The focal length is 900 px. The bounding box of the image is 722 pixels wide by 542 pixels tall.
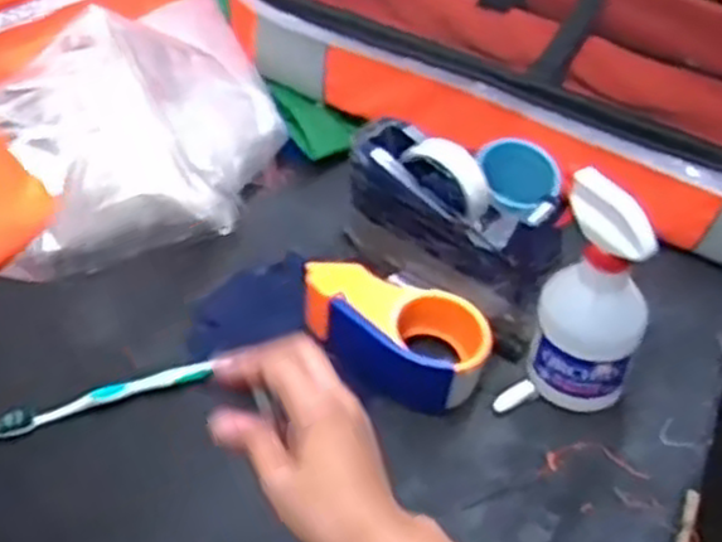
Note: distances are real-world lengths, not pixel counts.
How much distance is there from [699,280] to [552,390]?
21.6 centimetres

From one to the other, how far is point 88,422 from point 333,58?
412 millimetres

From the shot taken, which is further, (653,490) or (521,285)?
(521,285)

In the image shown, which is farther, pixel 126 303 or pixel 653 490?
pixel 126 303

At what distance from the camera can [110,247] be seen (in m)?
0.82

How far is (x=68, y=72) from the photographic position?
0.89 metres

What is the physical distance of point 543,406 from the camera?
2.359 feet

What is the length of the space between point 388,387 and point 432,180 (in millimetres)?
175

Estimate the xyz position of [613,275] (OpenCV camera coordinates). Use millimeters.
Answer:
(179, 3, 636)

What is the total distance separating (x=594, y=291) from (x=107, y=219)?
442 mm

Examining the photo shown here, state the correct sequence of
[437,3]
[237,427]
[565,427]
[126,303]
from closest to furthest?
[237,427], [565,427], [126,303], [437,3]

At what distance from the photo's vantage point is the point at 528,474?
0.68 metres

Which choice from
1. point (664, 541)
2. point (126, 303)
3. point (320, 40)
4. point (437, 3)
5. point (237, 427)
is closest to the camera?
point (237, 427)

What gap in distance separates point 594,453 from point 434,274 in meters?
0.20

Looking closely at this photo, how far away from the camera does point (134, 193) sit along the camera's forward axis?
836 mm

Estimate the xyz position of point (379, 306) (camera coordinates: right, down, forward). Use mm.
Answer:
(15, 28, 704)

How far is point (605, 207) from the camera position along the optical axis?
0.61 metres

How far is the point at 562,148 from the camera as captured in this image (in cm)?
86.3

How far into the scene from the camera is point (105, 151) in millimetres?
843

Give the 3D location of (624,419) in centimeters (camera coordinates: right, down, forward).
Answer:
(20.5, 11.5, 70.4)

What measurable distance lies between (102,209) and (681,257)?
53.5cm

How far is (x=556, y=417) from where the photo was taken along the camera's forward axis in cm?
71.2
